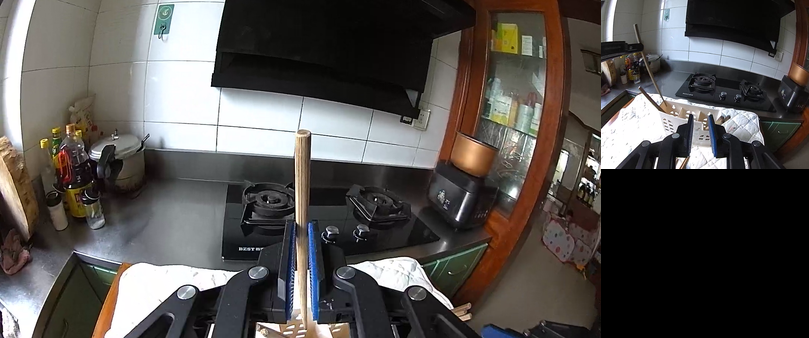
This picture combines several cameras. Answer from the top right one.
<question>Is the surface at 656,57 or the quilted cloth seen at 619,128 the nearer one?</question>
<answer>The quilted cloth seen at 619,128, it seems.</answer>
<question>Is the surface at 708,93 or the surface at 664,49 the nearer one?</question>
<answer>The surface at 708,93, it seems.</answer>
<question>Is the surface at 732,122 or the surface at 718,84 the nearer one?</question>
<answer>The surface at 732,122, it seems.</answer>
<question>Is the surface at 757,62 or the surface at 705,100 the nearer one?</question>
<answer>The surface at 705,100, it seems.</answer>
